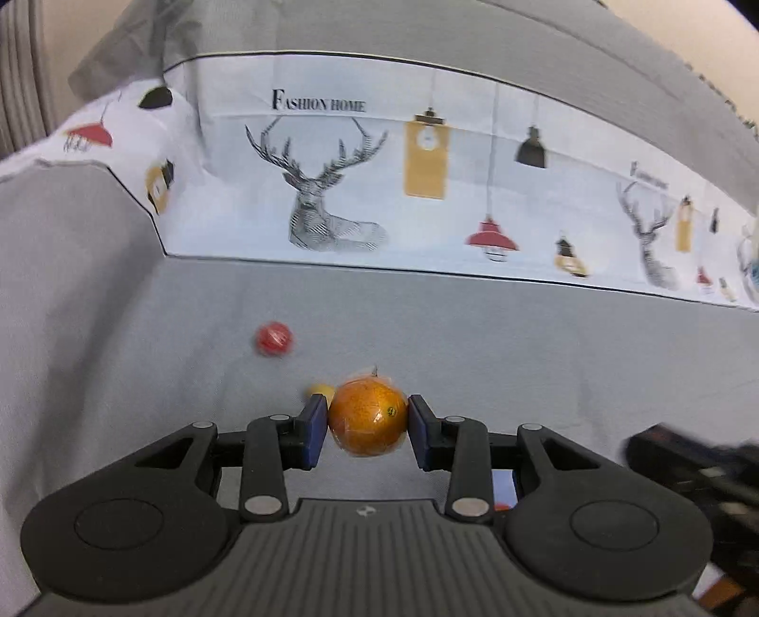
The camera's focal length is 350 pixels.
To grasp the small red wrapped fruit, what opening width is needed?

35 millimetres

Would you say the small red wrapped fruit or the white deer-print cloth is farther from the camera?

The white deer-print cloth

